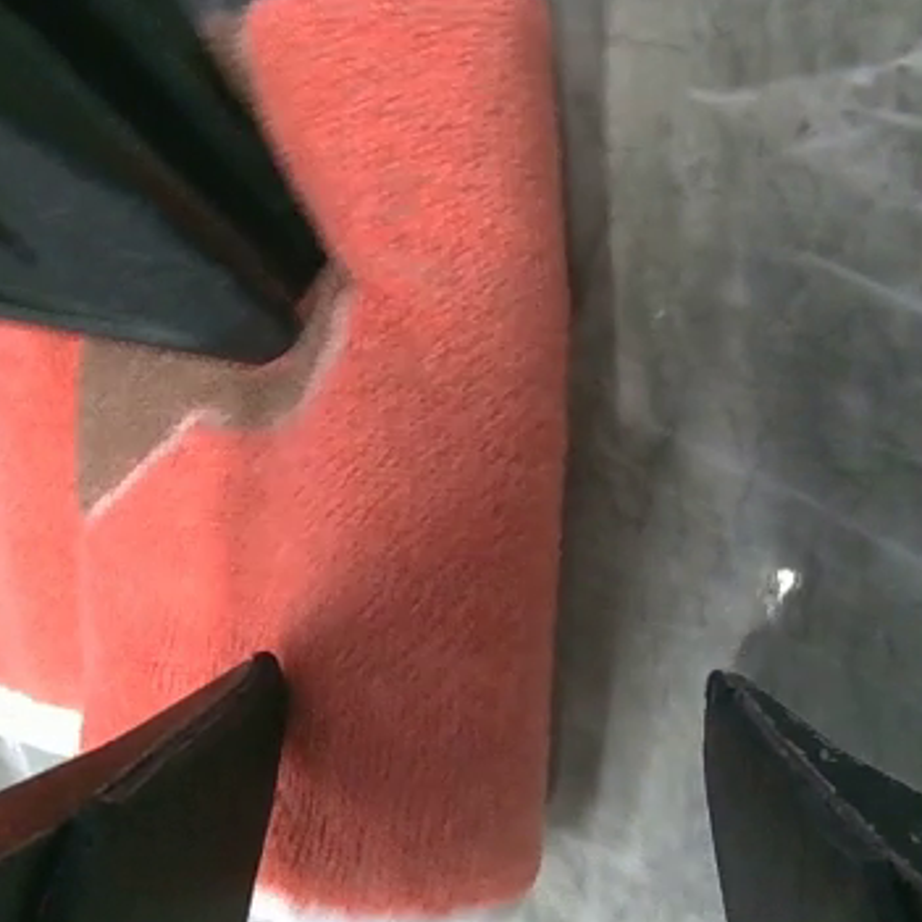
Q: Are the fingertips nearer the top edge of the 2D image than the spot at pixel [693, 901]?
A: yes
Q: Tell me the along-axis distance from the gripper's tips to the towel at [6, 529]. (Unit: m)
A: about 0.056 m
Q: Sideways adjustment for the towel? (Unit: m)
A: 0.102 m to the left
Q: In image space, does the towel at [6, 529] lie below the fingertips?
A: no
